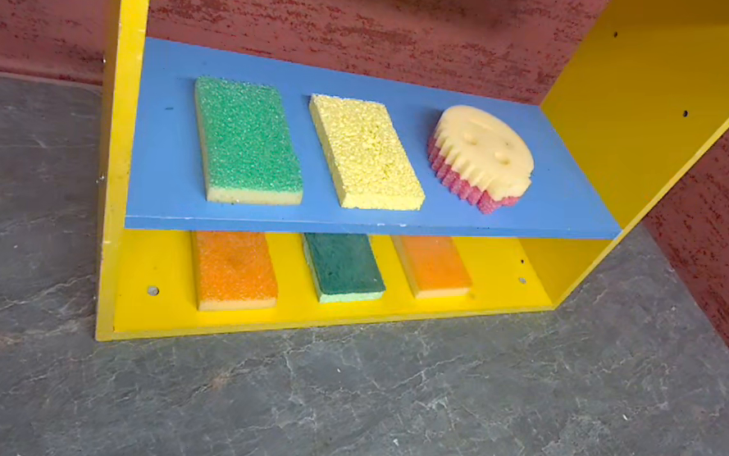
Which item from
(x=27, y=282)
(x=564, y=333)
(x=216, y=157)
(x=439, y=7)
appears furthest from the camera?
(x=439, y=7)

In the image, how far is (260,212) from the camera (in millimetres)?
418

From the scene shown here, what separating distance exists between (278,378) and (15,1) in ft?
1.48

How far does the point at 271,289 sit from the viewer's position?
51.9 cm

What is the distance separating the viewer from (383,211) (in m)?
0.47

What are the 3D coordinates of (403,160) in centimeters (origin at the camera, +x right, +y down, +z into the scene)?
(3.7, -5.8, 49.9)

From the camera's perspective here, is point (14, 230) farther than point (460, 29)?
No

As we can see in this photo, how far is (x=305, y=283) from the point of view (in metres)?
0.56

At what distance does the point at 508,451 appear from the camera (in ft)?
1.75

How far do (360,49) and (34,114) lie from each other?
0.38 m

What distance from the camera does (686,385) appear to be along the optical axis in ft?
2.26

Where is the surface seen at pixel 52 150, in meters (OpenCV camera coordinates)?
(-0.309, -0.073, 0.572)

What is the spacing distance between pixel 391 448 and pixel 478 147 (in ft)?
0.88

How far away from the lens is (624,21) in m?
0.58

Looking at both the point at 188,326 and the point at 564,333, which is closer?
the point at 188,326

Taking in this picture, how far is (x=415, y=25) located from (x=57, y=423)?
567 mm

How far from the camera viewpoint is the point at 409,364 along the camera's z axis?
0.56 meters

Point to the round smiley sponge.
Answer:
(479, 156)

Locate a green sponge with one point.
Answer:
(248, 142)
